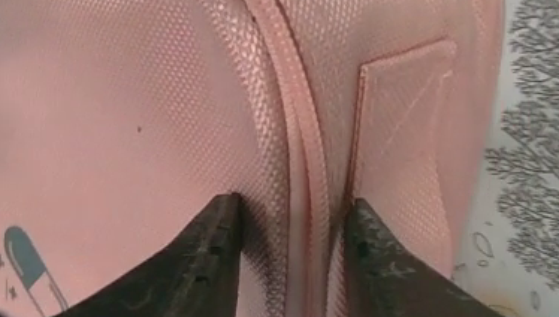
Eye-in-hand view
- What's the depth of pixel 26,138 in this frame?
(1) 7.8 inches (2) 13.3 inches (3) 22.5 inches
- (1)
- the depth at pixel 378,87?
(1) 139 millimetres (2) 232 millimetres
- (1)
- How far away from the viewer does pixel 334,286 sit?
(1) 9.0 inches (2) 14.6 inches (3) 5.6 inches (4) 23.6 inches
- (3)
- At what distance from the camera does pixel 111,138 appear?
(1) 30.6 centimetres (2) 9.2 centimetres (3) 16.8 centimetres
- (3)
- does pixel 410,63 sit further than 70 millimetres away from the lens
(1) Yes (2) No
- (1)
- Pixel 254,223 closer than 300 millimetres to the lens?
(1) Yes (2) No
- (1)
